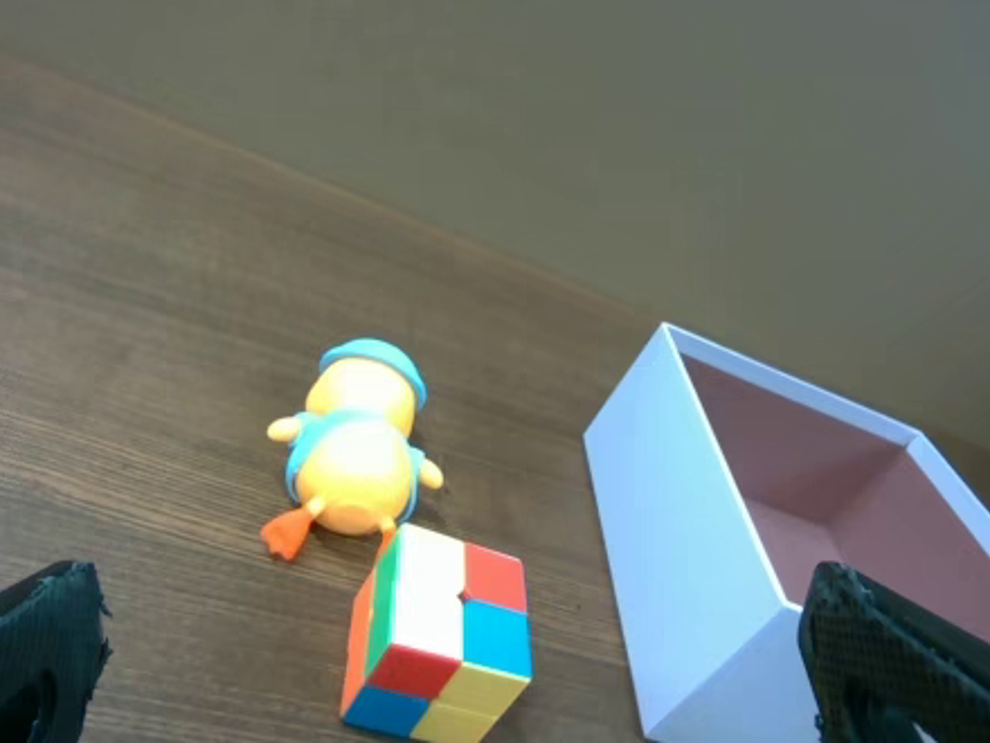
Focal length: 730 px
Input: A caption banner slides in from one edge of the photo. From which edge, bottom or top, must it come to cover the yellow duck toy before the colour cube at column 442, row 667?
Output: top
Input: Looking from the bottom of the picture upward, is the yellow duck toy seen later than the colour cube at column 442, row 667?
Output: yes
